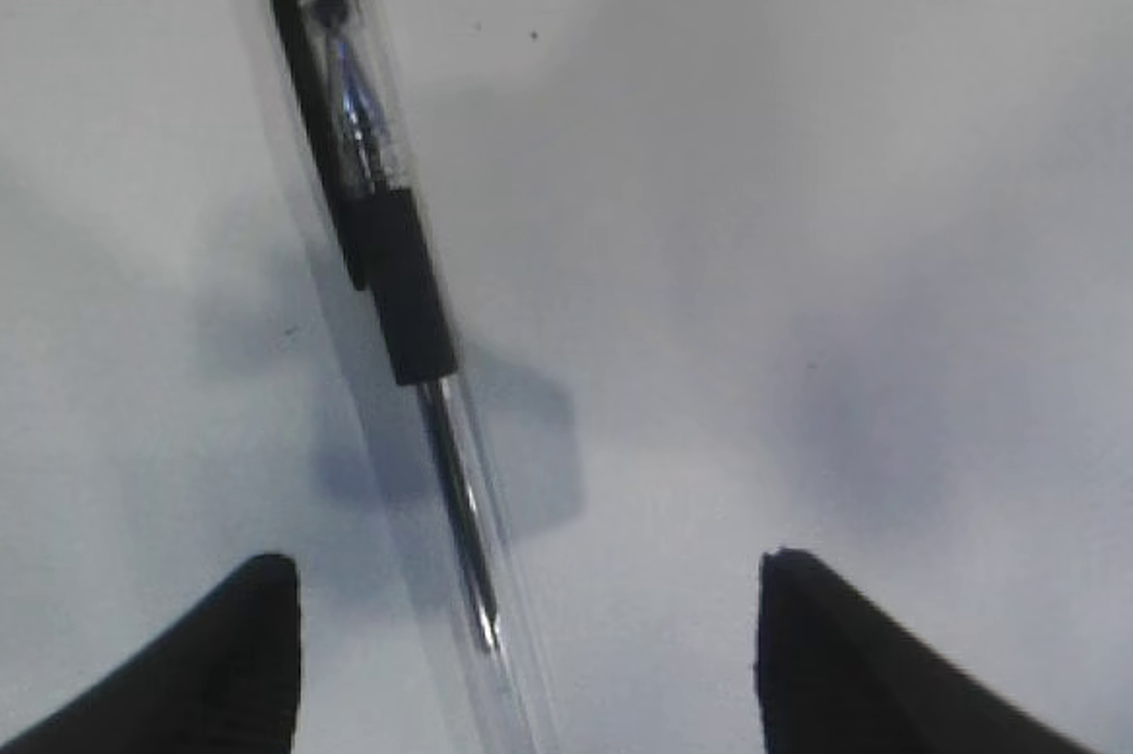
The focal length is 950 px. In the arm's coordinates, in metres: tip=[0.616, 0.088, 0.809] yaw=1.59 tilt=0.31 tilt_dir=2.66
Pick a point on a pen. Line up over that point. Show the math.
Pen: at (416, 380)
Going straight down, the gripper lands at: (494, 538)
Error right in the image ≈ -0.013 m
Error up in the image ≈ 0.027 m
Image right, in the arm's axes = (cos(yaw), sin(yaw)) = (cos(1.59), sin(1.59)) = (-0.019, 1.000)
Image up, in the arm's axes = (-sin(yaw), cos(yaw)) = (-1.000, -0.019)
Move = error right × image right + error up × image up = -0.013 × (-0.019, 1.000) + 0.027 × (-1.000, -0.019) = (-0.027, -0.014) m
New position = tip + move = (0.616, 0.088) + (-0.027, -0.014) = (0.589, 0.074) m
Length of the move = √((-0.027)² + (-0.014)²) = 0.030 m
Already lined up (within 0.02 m)? 0.030 ≥ 0.02, so no
